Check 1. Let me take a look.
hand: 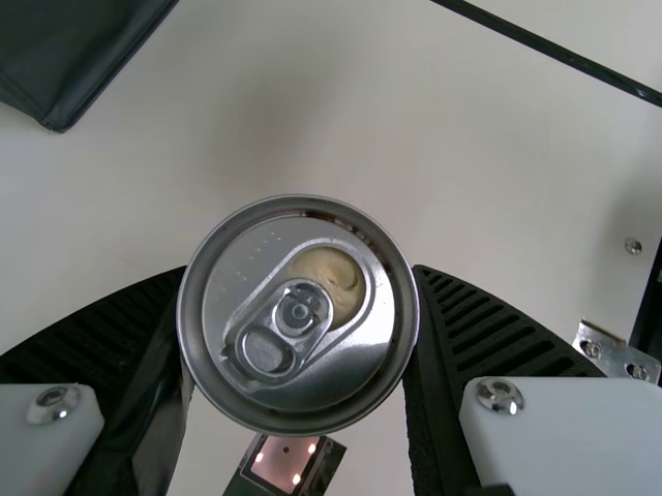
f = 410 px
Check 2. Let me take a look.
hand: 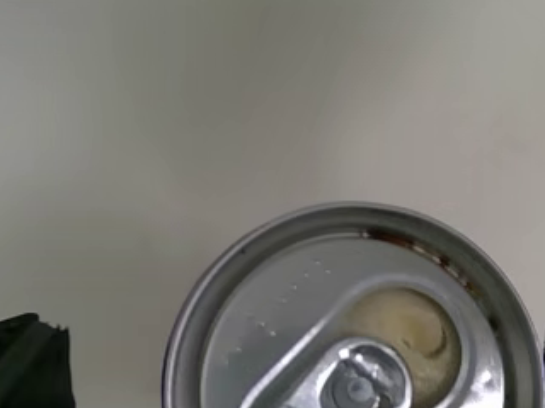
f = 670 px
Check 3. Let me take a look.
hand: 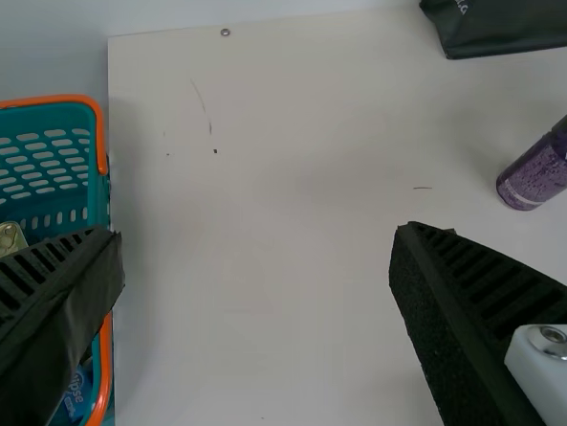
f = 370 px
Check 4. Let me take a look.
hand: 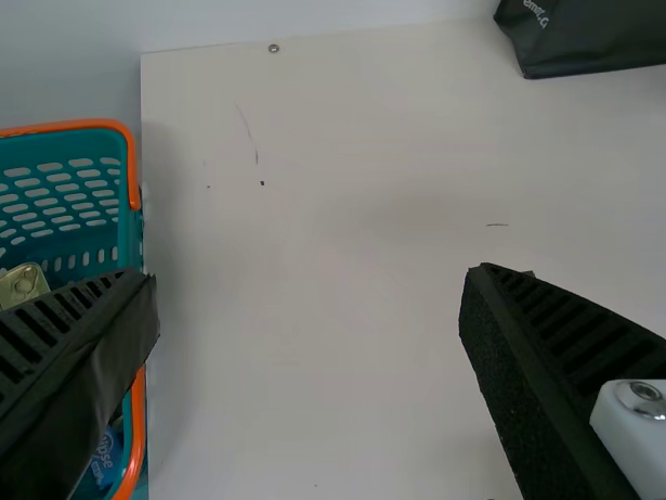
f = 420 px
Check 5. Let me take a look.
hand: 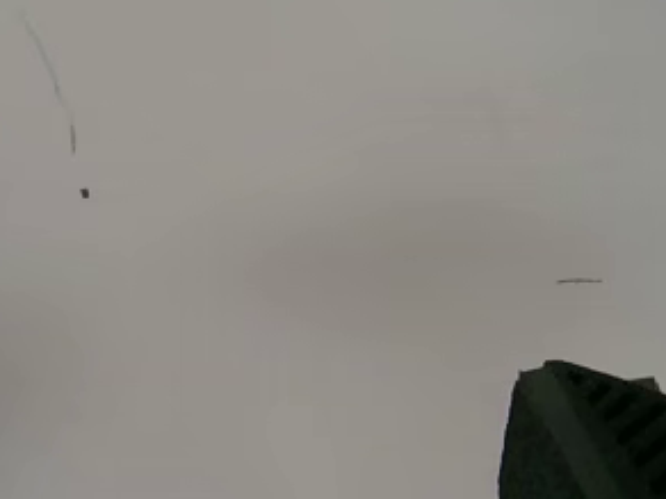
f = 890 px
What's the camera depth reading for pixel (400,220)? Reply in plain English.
Close to 47.2 centimeters.
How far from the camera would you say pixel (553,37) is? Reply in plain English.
Somewhere near 54.7 centimeters.
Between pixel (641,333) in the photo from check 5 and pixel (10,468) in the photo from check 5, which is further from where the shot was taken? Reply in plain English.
Pixel (641,333) in the photo from check 5.
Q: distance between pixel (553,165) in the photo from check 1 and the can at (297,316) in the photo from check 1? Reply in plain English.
32.9 centimeters or so.
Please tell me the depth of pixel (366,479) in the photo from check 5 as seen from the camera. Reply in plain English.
Looks like 40.1 centimeters.
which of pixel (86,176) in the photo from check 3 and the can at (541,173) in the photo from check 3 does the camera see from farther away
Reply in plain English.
The more distant is pixel (86,176) in the photo from check 3.
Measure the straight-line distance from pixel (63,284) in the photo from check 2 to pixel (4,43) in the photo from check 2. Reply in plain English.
Best guess: 9.2 centimeters.
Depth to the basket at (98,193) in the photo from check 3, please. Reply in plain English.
Around 37.6 centimeters.
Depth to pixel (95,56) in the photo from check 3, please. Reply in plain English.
It's roughly 55.1 centimeters from the lens.
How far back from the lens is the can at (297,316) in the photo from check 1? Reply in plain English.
Somewhere near 9.7 centimeters.
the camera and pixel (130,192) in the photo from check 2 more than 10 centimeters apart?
Yes.
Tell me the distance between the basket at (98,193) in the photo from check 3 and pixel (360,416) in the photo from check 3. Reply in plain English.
Straight line: 33.4 centimeters.
